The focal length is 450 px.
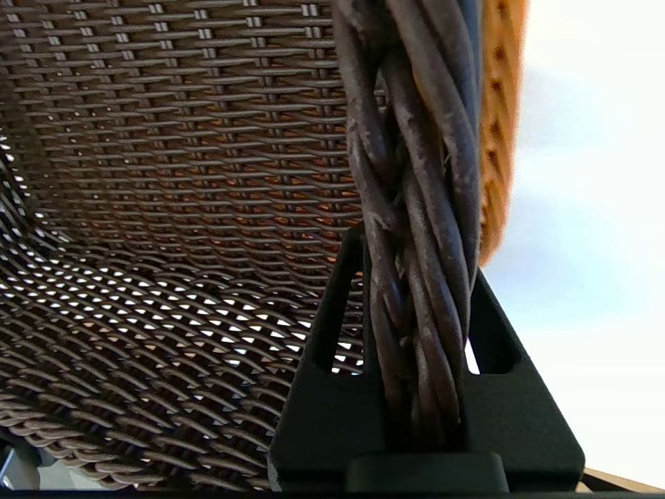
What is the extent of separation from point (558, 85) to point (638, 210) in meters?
0.123

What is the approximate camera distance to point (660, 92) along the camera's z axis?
12.70 inches

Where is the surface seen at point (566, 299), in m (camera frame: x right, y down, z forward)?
(0.206, 0.043, 0.389)

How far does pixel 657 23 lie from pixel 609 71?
0.126 ft

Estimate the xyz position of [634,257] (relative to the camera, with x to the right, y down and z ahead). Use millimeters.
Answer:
(254, 6, 370)

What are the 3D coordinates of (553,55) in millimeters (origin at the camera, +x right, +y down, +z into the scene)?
(160, -140, 320)

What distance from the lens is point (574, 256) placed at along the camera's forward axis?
37.7 cm

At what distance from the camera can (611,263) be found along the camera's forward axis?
1.228 ft

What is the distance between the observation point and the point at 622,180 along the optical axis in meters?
0.350

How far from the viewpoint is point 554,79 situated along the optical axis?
12.88 inches

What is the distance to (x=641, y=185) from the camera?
349 mm

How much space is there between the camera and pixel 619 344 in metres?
0.395

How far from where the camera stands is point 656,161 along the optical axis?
34.1 centimetres

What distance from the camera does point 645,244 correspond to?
14.36 inches
